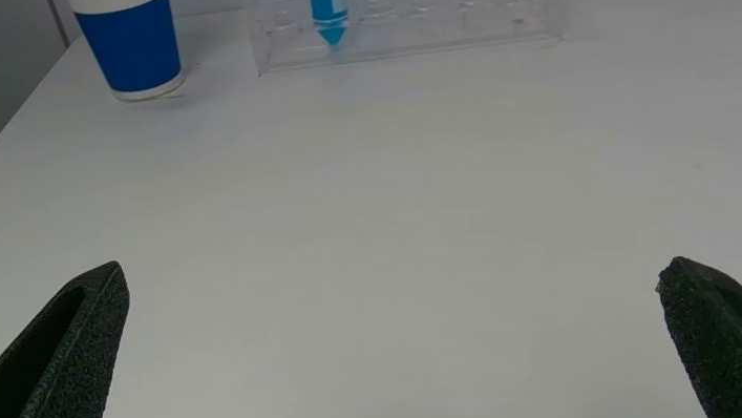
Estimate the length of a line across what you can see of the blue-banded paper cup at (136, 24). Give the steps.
True size ≈ 6.6 cm
Endpoints: (81, 33), (173, 18)
Size in pixels = √((173 - 81)² + (33 - 18)²) = 93 px
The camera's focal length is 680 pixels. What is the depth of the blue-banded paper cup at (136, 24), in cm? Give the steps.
Depth = focal length × true size / size in pixels = 680 × 6.6 / 93 = 48.3 cm
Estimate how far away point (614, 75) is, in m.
0.447
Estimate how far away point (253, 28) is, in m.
0.533
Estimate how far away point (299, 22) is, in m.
0.542
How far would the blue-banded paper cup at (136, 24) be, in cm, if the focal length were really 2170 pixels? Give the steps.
Depth = focal length × true size / size in pixels = 2170 × 6.6 / 93 = 154.0 cm
